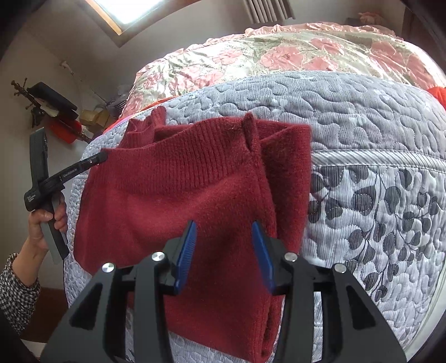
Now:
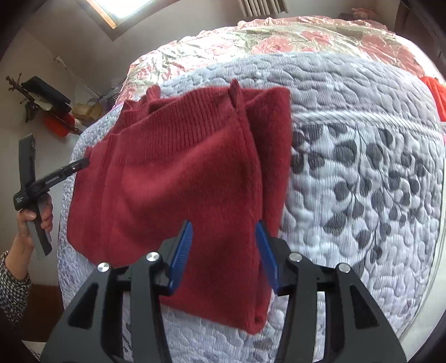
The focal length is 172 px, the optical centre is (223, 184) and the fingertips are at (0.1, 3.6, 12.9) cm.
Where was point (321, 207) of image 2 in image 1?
[333, 255]
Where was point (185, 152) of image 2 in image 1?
[195, 193]
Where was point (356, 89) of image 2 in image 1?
[380, 124]
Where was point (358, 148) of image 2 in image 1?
[378, 194]
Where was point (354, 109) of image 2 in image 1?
[377, 148]
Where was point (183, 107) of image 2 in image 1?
[191, 140]
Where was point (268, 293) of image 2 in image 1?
[275, 332]
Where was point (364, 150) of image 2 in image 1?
[383, 196]
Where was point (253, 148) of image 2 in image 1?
[269, 199]
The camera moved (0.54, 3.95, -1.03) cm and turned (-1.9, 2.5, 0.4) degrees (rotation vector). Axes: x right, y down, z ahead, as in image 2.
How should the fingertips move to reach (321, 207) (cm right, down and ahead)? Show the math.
Match in image 1: (333, 255)
Lens distortion: too large to triangulate
Estimated depth ≈ 14.1 cm
Right of the camera ≈ 9.1 cm
Down from the camera ≈ 2.1 cm
Offset = (right, down, depth) - fingertips = (9.1, 2.1, 14.1) - (0.1, 3.6, 12.9) = (9.0, -1.5, 1.2) cm
Between the fingers? no
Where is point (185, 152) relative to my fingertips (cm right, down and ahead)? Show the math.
Match in image 1: (195, 193)
Lens distortion: small
Without the rotation = (195, 193) rotated by (1.9, -2.5, -0.4) degrees = (187, 188)
Parallax in y = 188 - 152 = 36 px
Pixels from centre = 188 - 184 = 4 px
Depth = (focal length × move down - pixels from centre × move ahead) / parallax = (172 × 3.95 - 4 × (-1.03)) / 36 = (679.4 - (-4.12)) / 36 = 683.52 / 36 = 19.0 cm
Right of the camera ≈ -4.3 cm
Down from the camera ≈ -3.7 cm
Offset = (right, down, depth) - fingertips = (-4.3, -3.7, 19.0) - (0.1, 3.6, 12.9) = (-4.4, -7.3, 6.1) cm
Between the fingers? no
